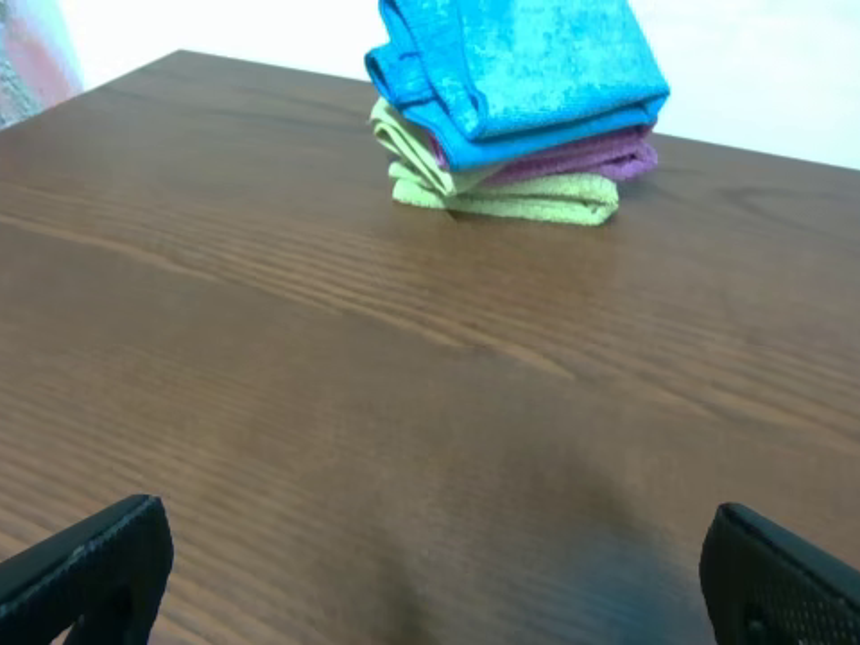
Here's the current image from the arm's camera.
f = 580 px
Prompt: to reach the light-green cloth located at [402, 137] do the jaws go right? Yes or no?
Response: No

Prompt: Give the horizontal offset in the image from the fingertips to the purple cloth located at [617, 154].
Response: 12.8 centimetres right

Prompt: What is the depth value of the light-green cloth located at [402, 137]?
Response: 40.2 centimetres

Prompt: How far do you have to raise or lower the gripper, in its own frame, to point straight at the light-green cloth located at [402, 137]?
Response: 1.1 centimetres up

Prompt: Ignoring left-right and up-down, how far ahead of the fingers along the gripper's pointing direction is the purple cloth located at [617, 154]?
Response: 34.6 centimetres

